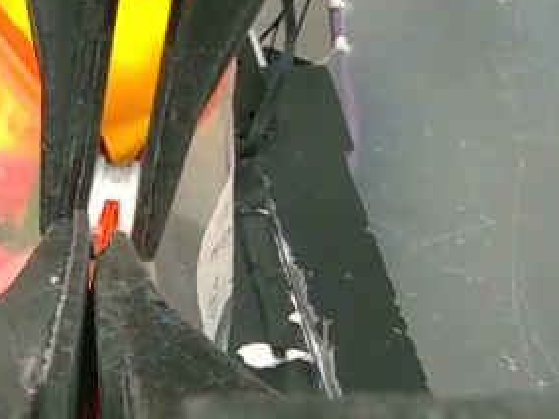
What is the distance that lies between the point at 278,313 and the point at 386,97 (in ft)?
0.565

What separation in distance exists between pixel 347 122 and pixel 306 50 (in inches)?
2.28

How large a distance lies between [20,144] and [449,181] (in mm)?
390

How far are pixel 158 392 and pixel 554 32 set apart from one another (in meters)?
0.601

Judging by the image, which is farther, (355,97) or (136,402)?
(355,97)

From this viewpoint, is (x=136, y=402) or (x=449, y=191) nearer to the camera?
(x=136, y=402)

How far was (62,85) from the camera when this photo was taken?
142 millimetres

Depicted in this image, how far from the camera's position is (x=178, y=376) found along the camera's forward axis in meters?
0.086

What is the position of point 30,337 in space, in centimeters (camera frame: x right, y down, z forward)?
(-2.8, 1.4, 9.3)

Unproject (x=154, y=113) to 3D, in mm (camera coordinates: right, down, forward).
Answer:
(-22, -17, 151)

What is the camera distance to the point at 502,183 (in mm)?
549

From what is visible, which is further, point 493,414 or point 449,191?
point 449,191

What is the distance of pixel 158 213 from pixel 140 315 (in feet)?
0.187

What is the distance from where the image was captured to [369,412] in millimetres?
36

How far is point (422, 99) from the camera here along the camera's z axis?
0.565 m

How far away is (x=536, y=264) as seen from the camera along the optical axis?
1.733ft

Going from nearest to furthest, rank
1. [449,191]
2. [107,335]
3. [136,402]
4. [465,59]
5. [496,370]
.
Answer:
[136,402] → [107,335] → [496,370] → [449,191] → [465,59]

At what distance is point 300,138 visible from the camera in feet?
1.698

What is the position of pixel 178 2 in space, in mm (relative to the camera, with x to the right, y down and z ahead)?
(-17, -34, 140)

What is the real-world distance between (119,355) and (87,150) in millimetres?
67

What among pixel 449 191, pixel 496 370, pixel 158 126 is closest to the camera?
pixel 158 126

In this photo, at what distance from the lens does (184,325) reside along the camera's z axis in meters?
0.101

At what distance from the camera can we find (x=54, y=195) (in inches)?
6.10
